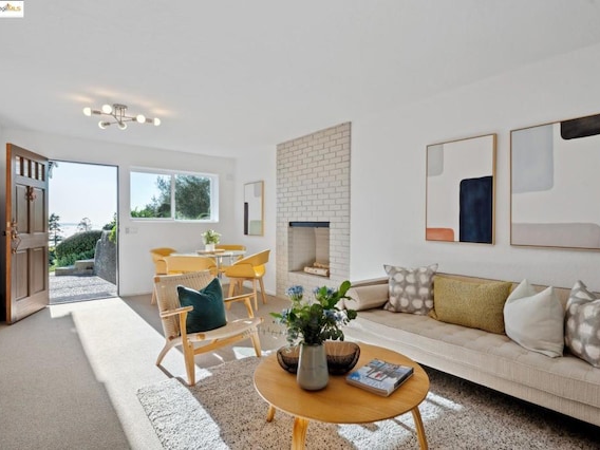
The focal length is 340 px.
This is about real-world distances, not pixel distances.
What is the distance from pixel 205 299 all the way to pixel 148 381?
73 cm

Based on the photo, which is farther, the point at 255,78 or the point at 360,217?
the point at 360,217

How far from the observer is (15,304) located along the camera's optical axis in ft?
14.0

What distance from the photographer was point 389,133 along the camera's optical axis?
12.7 feet

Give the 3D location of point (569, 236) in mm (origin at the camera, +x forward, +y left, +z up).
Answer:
(2505, -2034, -84)

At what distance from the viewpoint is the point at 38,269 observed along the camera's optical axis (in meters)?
4.80

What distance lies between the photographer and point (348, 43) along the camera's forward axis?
8.05 feet

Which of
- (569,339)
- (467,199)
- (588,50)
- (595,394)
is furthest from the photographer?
(467,199)

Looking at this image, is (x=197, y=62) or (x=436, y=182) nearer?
(x=197, y=62)

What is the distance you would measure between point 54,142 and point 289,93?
3932 mm

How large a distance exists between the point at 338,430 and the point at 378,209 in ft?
8.17

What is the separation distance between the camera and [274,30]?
2313 mm

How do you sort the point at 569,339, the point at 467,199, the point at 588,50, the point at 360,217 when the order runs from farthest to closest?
the point at 360,217 → the point at 467,199 → the point at 588,50 → the point at 569,339

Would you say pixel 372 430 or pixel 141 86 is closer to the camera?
pixel 372 430

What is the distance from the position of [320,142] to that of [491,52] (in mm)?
2544

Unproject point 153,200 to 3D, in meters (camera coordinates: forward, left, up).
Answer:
(6.20, 2.63, 0.45)

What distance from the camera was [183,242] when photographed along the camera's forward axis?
638 cm

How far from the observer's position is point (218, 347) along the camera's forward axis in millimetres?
2815

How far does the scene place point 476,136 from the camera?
3053mm

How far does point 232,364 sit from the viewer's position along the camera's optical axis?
9.54ft

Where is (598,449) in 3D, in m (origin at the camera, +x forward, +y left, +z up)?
(1.80, -1.62, -1.22)

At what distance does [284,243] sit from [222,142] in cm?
195

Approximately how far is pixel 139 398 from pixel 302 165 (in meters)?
3.62
